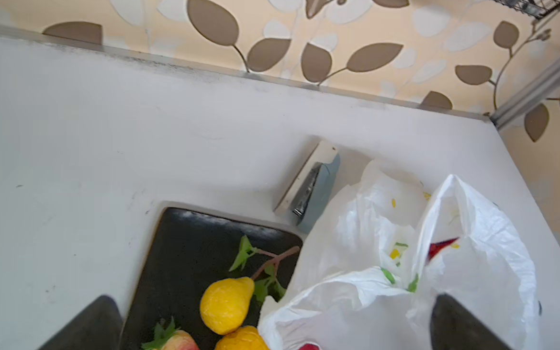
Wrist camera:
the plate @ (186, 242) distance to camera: 427 mm
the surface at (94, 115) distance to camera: 485 mm
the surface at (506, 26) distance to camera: 609 mm
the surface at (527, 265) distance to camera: 348 mm
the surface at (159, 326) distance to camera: 373 mm
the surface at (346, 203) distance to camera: 398 mm
